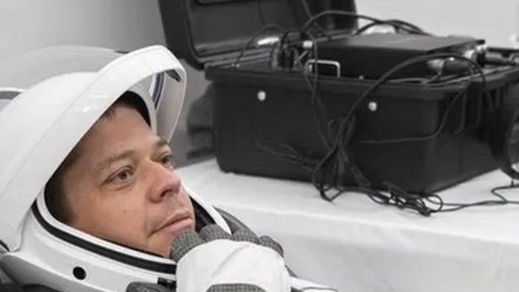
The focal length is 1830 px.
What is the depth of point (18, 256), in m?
2.29
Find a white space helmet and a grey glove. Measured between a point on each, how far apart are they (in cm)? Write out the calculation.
White space helmet: pixel (32, 153), depth: about 224.0 cm
Grey glove: pixel (218, 284), depth: about 220.7 cm
Offset across the image: about 28.0 cm
Depth offset = 224.0 - 220.7 = 3.3 cm
Straight-line distance = sqrt(offset across the image^2 + depth offset^2) = sqrt(28.0^2 + 3.3^2) = 28.2 cm
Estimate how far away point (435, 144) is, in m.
2.89
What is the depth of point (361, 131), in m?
2.92
